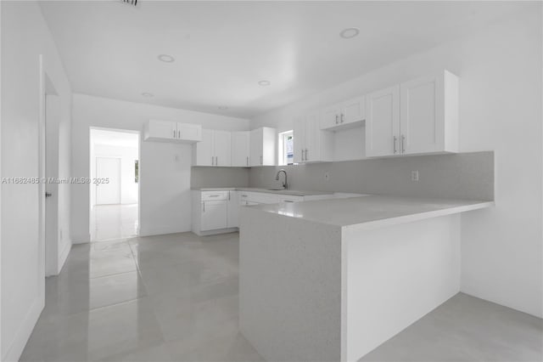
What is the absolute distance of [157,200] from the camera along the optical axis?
5059 mm

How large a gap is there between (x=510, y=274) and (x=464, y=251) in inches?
14.6

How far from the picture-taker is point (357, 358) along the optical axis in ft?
5.24

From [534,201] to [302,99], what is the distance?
3345 millimetres

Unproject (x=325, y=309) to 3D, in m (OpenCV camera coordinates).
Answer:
(0.25, 0.60, 1.21)

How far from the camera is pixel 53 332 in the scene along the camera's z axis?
1840mm

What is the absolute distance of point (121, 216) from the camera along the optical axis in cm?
733

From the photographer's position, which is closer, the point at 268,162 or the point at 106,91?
the point at 106,91

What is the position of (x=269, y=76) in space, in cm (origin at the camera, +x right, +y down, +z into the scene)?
(-3, -145, 360)

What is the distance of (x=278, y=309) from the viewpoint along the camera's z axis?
1502 millimetres

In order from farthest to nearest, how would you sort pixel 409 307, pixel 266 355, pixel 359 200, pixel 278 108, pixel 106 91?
pixel 278 108 → pixel 106 91 → pixel 359 200 → pixel 409 307 → pixel 266 355

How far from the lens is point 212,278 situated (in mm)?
2863

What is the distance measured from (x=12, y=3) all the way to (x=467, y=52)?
3613 mm

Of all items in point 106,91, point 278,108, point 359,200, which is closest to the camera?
point 359,200

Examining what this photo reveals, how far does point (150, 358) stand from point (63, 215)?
2.86 m

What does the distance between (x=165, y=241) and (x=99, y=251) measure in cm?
97

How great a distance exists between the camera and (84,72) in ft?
11.4

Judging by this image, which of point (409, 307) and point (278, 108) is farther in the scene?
point (278, 108)

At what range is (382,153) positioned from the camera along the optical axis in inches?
113

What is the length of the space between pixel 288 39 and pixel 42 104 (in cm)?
233

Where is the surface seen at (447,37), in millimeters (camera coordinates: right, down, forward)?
(1754, -1424, 2572)

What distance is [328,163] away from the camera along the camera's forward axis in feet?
13.4

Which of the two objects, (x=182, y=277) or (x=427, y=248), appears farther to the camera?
(x=182, y=277)
